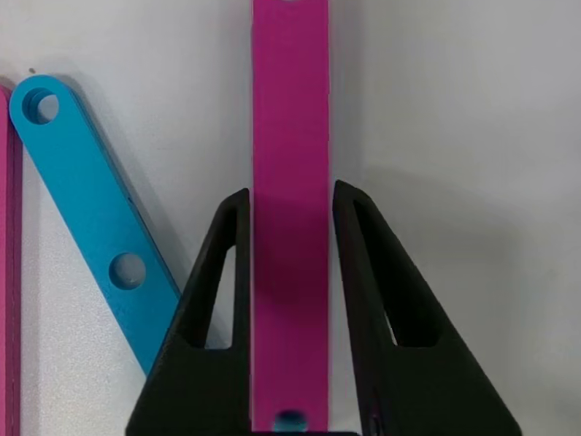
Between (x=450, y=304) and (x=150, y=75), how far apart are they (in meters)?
0.105

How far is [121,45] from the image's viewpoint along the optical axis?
0.432ft

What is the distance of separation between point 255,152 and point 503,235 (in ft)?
0.235

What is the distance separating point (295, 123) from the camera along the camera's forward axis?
4.73 inches

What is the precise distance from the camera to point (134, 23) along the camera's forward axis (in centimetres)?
13.2

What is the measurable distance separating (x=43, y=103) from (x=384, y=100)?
3.79 inches

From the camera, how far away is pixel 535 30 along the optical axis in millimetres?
136

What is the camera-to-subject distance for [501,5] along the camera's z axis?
136mm

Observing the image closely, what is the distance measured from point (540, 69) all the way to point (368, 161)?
54 mm

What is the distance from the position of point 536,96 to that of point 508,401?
8.4 cm

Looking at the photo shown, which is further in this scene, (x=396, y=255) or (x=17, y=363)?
(x=17, y=363)

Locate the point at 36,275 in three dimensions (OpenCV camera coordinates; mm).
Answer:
(-73, 16, 130)

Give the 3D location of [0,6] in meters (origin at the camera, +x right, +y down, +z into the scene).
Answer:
(-0.084, -0.061, 0.131)

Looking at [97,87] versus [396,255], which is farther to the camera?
[97,87]

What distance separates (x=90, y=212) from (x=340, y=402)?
0.086 m

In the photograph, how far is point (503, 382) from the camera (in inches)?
5.25

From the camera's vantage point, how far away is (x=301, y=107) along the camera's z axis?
4.73 inches

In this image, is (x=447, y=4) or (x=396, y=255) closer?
(x=396, y=255)

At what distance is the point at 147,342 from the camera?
4.91 inches

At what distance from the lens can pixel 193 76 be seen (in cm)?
13.2

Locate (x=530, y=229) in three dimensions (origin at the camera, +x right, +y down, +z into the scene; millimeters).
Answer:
(65, 3, 135)
